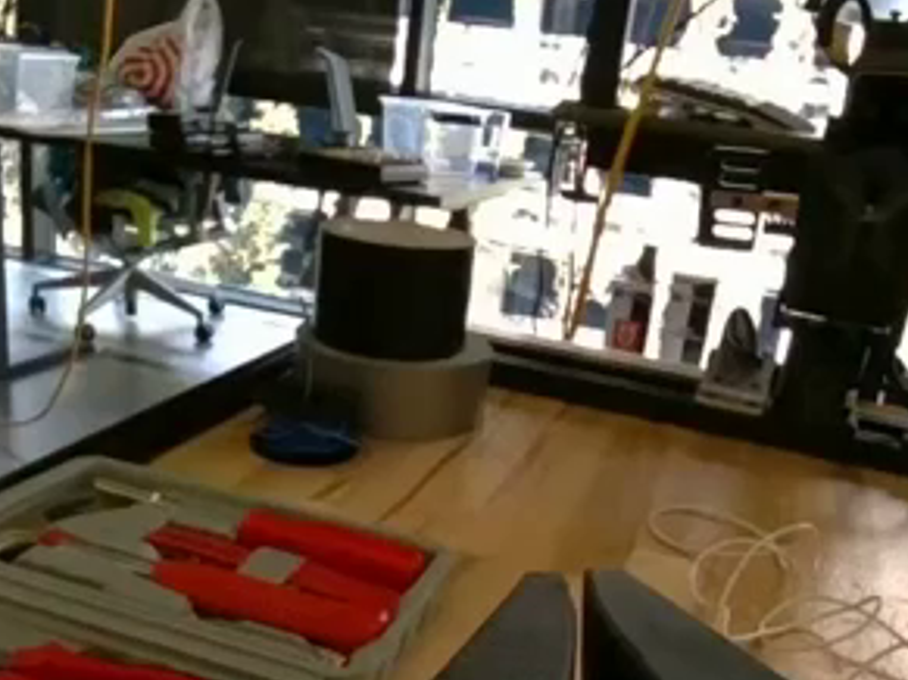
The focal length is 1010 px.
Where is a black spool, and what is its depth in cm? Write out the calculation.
Location: (391, 263)
Opposite edges: (320, 286), (466, 296)
Apparent size = √((466 - 320)² + (296 - 286)²) = 146 px
True size ≈ 9.6 cm
Distance = focal length × true size / apparent size = 1010 × 9.6 / 146 = 66.4 cm
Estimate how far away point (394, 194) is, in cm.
206.5
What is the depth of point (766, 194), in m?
1.092
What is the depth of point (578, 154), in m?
1.222
